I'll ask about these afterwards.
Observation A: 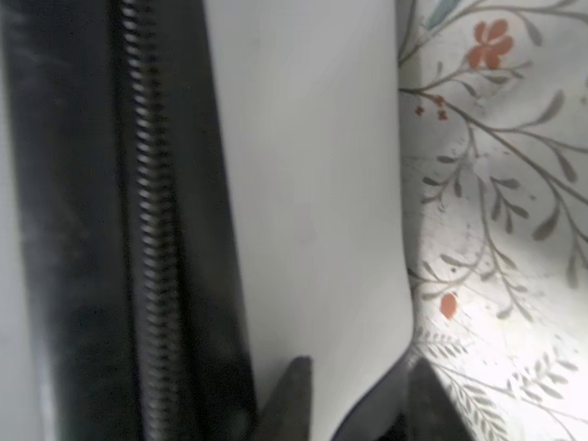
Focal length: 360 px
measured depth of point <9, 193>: 61 millimeters
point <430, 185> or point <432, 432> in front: point <432, 432>
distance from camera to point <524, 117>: 100 millimeters
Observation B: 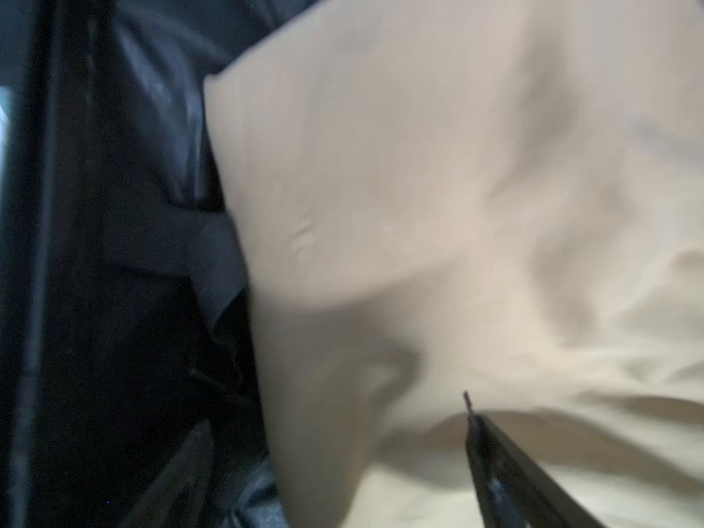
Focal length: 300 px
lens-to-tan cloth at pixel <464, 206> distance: 101 millimeters
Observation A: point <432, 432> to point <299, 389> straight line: 29 millimeters
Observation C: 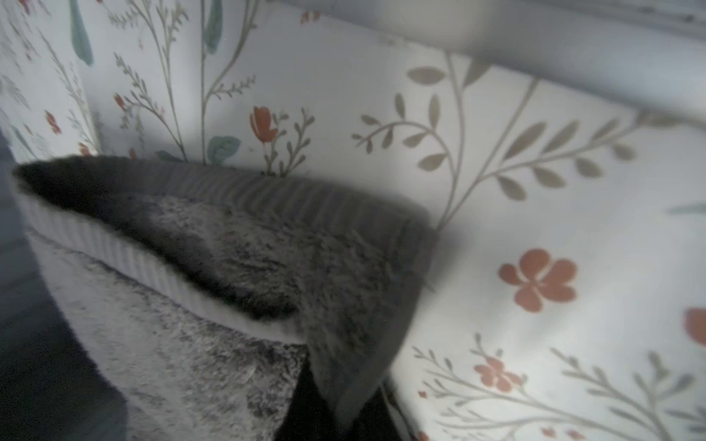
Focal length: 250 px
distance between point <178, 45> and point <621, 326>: 158 millimeters
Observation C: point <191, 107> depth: 102 millimeters
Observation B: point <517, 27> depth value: 95 millimeters
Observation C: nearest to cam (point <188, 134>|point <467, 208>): point <467, 208>
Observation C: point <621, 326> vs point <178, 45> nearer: point <621, 326>
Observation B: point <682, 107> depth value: 95 millimeters
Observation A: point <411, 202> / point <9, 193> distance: 125 millimeters
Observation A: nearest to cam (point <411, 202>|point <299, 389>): point <299, 389>
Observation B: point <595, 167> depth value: 99 millimeters
